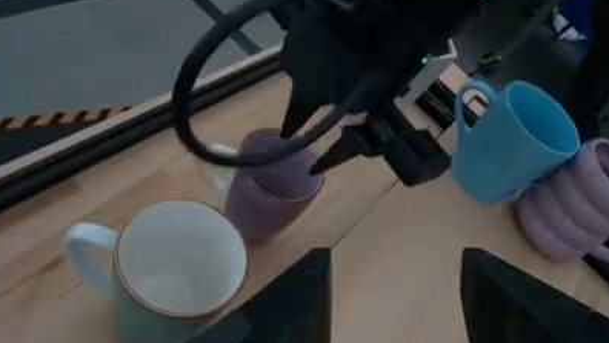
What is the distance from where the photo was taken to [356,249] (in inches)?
15.46

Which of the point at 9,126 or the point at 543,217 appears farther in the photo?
the point at 9,126

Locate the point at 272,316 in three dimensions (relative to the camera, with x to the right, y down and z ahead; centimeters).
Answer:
(-0.4, 2.1, 7.3)

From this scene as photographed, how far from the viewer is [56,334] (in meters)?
0.42

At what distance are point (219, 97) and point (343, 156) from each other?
29.5 centimetres

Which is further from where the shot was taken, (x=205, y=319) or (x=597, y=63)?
(x=597, y=63)

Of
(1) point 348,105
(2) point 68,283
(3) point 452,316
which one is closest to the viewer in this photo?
(1) point 348,105

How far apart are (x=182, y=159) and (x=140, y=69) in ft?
4.55

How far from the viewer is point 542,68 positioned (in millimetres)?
3027

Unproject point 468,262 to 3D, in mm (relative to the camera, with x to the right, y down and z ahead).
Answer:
(33, 18, 97)

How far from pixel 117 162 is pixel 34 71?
1.33m

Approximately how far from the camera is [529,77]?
113.89 inches

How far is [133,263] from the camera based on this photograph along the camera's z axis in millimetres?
352

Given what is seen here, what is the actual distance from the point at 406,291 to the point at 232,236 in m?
0.14

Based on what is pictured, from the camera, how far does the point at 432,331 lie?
1.230ft

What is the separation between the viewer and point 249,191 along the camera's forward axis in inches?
18.02

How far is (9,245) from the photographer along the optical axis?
17.49 inches

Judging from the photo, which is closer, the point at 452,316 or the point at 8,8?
the point at 452,316

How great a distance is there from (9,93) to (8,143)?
0.720 feet

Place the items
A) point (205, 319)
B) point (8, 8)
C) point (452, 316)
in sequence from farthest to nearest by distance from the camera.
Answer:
point (8, 8)
point (452, 316)
point (205, 319)

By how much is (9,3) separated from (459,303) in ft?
6.19

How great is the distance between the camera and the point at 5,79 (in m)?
1.60

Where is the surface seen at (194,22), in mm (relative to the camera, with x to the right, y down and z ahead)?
(-439, -604, 2097)
